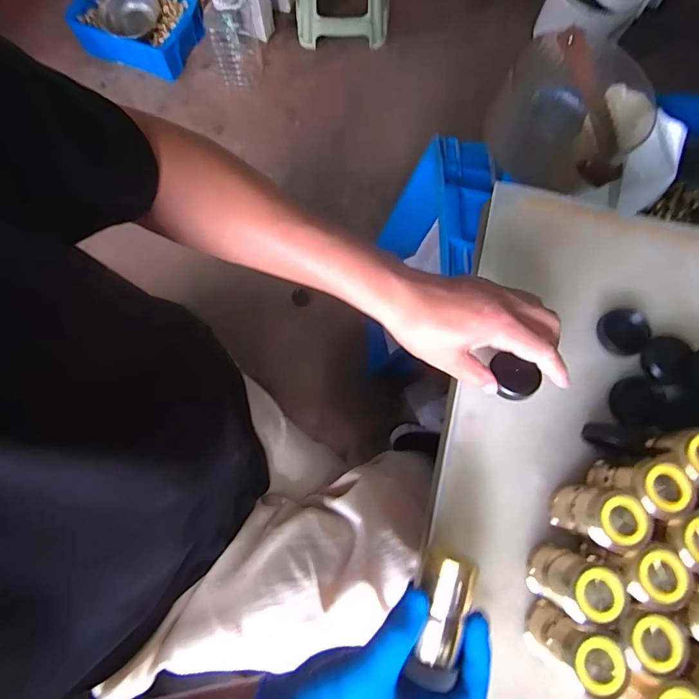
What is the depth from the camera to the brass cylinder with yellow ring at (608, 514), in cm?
33.5
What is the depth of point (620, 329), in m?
0.392
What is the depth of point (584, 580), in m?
0.302
